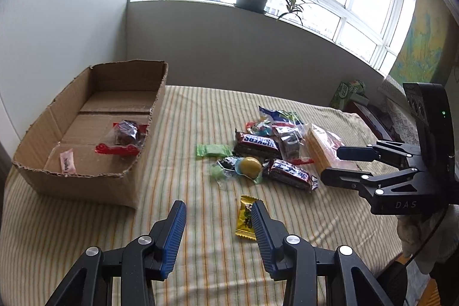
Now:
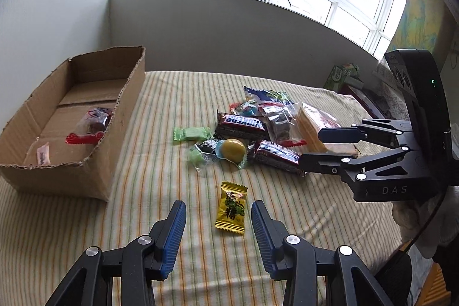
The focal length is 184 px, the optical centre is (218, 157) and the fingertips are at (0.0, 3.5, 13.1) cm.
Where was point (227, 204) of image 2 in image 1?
[246, 215]
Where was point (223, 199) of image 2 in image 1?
[242, 210]
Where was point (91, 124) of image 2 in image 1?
[120, 136]
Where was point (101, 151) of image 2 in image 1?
[138, 164]
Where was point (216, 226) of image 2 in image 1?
[236, 234]
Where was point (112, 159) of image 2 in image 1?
[142, 171]
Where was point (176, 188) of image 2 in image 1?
[201, 199]
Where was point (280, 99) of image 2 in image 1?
[291, 119]
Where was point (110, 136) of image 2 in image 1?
[145, 151]
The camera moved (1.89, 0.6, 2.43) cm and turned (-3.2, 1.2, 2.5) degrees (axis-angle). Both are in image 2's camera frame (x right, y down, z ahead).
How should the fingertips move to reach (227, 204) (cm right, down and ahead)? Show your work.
In image 1: (246, 215)
Lens distortion: too large to triangulate
Depth: about 16.2 cm
Right of the camera = (x - centre x) * depth / focal length = (227 - 218) * 16.2 / 184 = 0.8 cm
Down from the camera = (y - centre y) * depth / focal length = (204 - 157) * 16.2 / 184 = 4.1 cm
From the fingertips = (right, down, depth) - fingertips = (0.8, 4.1, 16.2) - (0.0, 3.5, 13.1) = (0.8, 0.6, 3.1) cm
Would closing now pinch that exact spot? no
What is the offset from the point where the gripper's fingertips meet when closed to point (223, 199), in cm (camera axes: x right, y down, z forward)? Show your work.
In image 1: (242, 210)
Lens distortion: small
Corrected for the turn = (242, 210) rotated by (3.2, -1.2, -2.5) degrees = (240, 198)
Disparity in x = 240 - 223 = 17 px
Pixels from centre = 240 - 218 = 22 px
Depth = (focal length * move right - pixels from centre * move ahead) / disparity = (184 * 1.89 - 22 * 2.43) / 17 = (347.76 - 53.46) / 17 = 294.3 / 17 = 17.3 cm
Right of the camera = (x - centre x) * depth / focal length = (223 - 218) * 17.3 / 184 = 0.5 cm
Down from the camera = (y - centre y) * depth / focal length = (199 - 157) * 17.3 / 184 = 3.9 cm
From the fingertips = (right, down, depth) - fingertips = (0.5, 3.9, 17.3) - (0.0, 3.5, 13.1) = (0.5, 0.4, 4.2) cm
Would closing now pinch that exact spot? no
